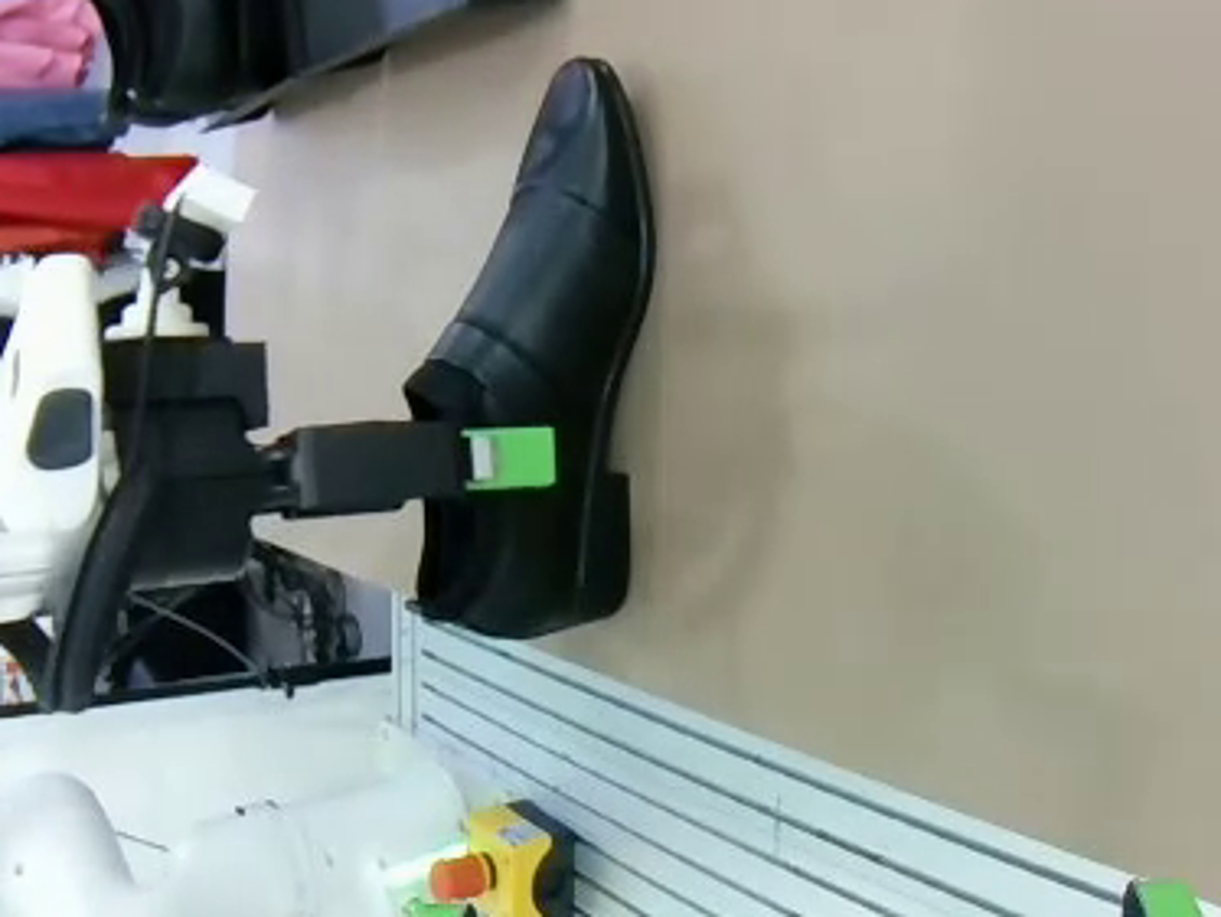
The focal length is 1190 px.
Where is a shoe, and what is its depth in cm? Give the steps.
Pixel: (517, 566)
Edge pixels: (439, 340), (628, 354)
Span in the image = sqrt((628 - 439)^2 + (354 - 340)^2) = 190 px
Real span: about 8.7 cm
Depth = focal length * real span / span in the image = 1190 * 8.7 / 190 = 54.5 cm
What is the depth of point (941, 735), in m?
0.441
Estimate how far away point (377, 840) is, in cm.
91.3
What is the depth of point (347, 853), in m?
0.892
